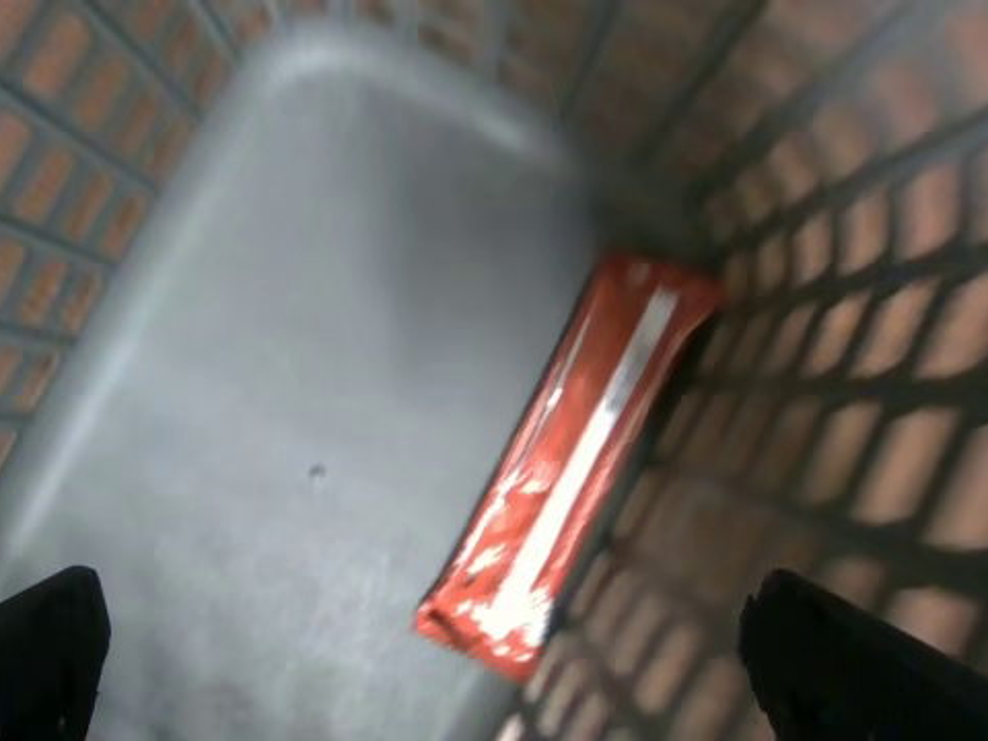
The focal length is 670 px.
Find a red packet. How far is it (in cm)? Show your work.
Position in the image: (585, 464)
Opposite edges: (467, 656), (665, 264)
Size in the image = √((665 - 467)² + (656 - 264)²) = 439 px
Real size ≈ 17.5 cm
Distance = focal length · real size / size in the image = 670 · 17.5 / 439 = 26.7 cm
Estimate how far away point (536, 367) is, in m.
0.28
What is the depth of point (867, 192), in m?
0.19
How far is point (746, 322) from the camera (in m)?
0.25
